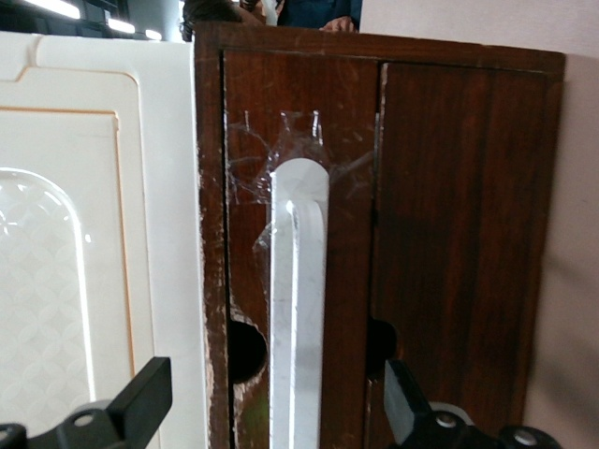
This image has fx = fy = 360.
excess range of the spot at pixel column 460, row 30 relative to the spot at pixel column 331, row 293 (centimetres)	9.5
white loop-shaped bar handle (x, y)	column 300, row 300
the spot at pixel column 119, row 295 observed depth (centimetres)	19.8
